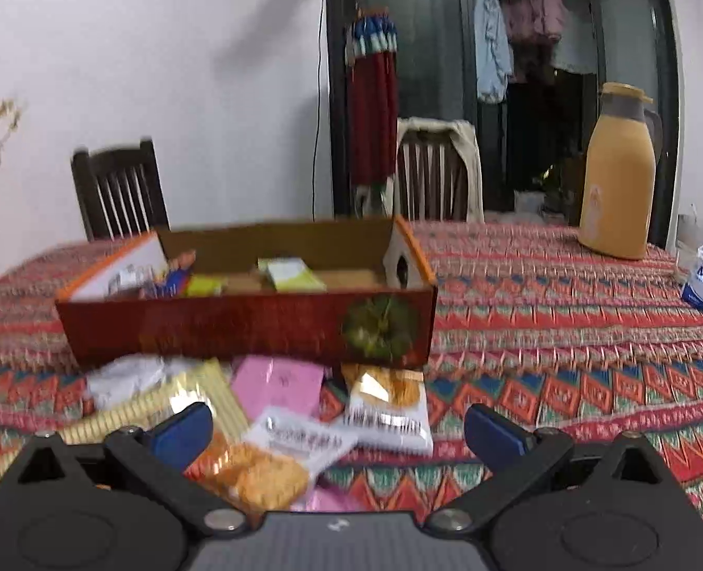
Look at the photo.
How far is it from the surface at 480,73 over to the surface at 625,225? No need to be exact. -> Around 2013mm.
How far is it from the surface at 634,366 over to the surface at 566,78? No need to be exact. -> Around 3923mm.
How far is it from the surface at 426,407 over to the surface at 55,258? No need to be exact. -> Around 811mm.
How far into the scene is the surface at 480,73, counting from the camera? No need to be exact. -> Around 2091mm.
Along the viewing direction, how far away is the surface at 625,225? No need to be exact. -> Around 544mm.
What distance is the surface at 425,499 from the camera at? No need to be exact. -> Around 184mm.
